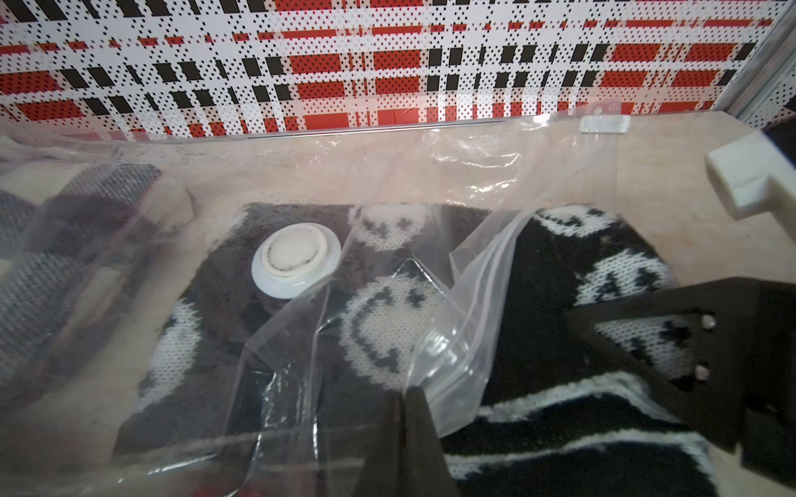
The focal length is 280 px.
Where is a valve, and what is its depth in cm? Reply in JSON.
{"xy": [297, 257], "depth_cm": 23.6}
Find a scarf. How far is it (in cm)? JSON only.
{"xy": [537, 301], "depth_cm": 17.9}
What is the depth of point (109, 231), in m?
0.221
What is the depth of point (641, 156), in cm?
36.9
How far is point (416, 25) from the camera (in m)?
0.376
